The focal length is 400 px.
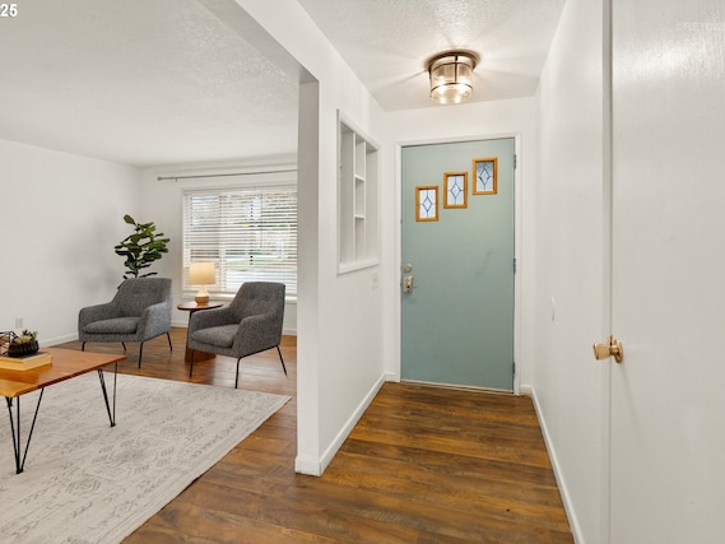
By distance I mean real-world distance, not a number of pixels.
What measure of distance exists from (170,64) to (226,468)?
100 inches

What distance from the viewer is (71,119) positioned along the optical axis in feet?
12.3

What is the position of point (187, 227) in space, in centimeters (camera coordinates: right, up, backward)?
(-261, 67, -599)

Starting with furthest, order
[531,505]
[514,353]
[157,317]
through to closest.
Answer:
[157,317] → [514,353] → [531,505]

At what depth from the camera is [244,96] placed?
3.24 meters

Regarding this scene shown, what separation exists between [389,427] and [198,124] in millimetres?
3335

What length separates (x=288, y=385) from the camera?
354 cm

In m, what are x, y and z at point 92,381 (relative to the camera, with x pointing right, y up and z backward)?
(-2.40, -0.98, -3.57)

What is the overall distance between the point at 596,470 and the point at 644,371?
0.63 meters

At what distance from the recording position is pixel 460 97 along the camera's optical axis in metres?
2.57

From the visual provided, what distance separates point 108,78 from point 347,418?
290 centimetres

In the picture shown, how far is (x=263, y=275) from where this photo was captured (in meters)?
5.70

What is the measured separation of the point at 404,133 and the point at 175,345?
3761 mm

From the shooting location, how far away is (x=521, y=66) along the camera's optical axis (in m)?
2.55

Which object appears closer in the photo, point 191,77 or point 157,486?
point 157,486

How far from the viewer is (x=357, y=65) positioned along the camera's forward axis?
2.53m

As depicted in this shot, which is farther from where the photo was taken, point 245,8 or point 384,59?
point 384,59

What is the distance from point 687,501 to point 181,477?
7.07 ft

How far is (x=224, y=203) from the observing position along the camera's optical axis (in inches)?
229

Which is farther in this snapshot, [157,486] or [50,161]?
[50,161]

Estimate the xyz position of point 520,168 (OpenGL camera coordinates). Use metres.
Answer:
(1.23, 0.80, -3.08)

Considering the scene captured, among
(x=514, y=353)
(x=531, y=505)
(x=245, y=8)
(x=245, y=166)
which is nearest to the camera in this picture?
(x=245, y=8)

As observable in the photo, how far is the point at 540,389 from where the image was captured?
8.89 ft
